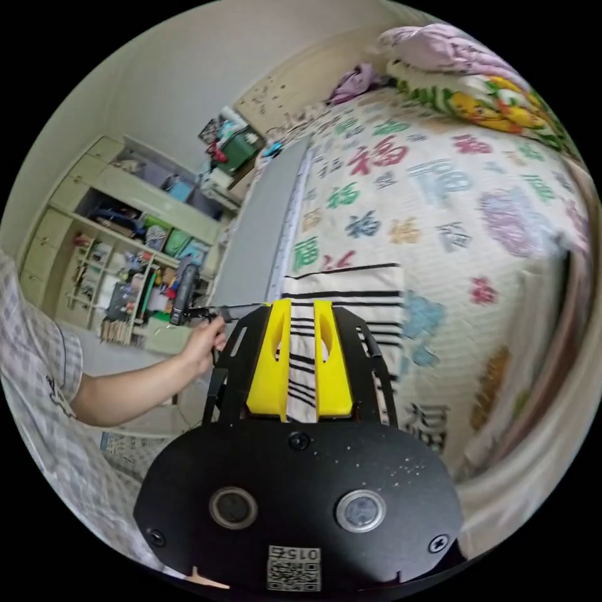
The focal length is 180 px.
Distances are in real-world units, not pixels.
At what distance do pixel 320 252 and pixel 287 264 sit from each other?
123 millimetres

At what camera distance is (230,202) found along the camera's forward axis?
194.6 centimetres

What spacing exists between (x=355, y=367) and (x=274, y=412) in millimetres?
39

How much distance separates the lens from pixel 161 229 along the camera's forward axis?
1.863 m

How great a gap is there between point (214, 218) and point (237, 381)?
3418 mm

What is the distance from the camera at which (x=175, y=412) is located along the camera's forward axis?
2.212 m

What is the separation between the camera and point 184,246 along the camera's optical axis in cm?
218.8

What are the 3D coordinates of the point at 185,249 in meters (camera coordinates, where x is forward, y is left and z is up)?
(2.233, 1.755, 0.852)

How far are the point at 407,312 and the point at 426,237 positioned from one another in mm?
159

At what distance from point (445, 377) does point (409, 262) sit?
21.8cm

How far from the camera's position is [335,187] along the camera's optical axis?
19.76 inches

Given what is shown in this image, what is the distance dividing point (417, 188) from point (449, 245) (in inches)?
7.23

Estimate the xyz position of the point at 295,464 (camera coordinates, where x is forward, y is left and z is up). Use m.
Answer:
(0.038, 0.002, -0.045)

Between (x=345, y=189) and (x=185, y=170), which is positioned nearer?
(x=345, y=189)

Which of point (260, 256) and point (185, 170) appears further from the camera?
point (185, 170)

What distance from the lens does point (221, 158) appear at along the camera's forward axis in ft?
4.741

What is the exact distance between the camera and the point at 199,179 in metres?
1.611

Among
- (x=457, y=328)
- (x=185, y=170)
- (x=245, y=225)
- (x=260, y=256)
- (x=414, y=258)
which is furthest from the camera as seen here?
(x=185, y=170)

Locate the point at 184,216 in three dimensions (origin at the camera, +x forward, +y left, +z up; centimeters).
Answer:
(207.7, 175.8, 134.4)

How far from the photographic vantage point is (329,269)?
424 mm

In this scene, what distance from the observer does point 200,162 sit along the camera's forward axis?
5.634ft

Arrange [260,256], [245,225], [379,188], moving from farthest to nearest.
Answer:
[245,225] → [260,256] → [379,188]

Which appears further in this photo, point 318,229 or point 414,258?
point 318,229
